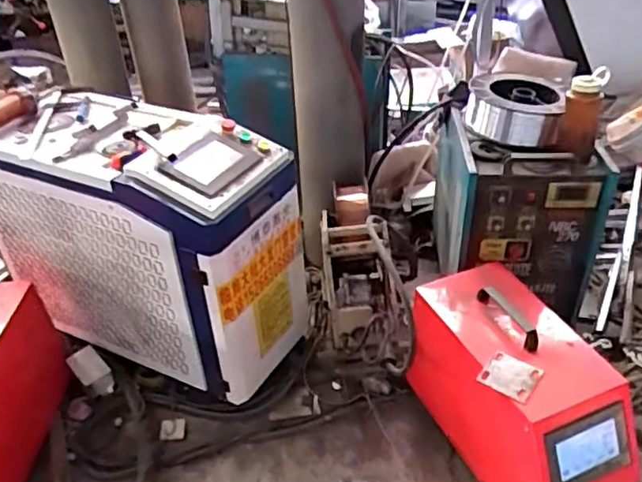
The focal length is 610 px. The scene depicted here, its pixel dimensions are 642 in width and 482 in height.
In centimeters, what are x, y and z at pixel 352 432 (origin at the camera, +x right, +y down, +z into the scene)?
(8.3, 50.5, 158.7)

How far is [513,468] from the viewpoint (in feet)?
4.30

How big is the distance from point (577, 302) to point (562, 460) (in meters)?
0.58

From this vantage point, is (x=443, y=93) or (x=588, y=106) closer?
(x=588, y=106)

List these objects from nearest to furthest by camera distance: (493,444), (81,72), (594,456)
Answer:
(594,456) → (493,444) → (81,72)

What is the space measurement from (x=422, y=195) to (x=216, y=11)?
0.98 meters

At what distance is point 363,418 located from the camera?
1604 millimetres

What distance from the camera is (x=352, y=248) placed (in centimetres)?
166.5

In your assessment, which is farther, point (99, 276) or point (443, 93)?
point (443, 93)

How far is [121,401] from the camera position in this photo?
65.91 inches

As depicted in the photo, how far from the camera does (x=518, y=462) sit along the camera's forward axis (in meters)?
1.28

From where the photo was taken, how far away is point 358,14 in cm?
188.0

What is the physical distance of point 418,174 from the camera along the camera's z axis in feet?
7.66

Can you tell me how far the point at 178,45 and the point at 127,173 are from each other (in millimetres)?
1221

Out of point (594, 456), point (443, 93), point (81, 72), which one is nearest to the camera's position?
point (594, 456)

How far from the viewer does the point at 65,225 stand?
150.8 cm

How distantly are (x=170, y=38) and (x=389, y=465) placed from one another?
71.07 inches

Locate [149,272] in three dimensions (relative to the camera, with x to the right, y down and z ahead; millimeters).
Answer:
(-408, 76, 1452)

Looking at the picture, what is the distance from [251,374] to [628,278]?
1.26m

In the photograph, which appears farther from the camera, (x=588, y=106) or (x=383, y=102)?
(x=383, y=102)

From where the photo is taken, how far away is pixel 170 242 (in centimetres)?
136.5

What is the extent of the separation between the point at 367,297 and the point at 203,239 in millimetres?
517

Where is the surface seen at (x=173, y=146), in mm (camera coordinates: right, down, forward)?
(-365, -234, 1520)
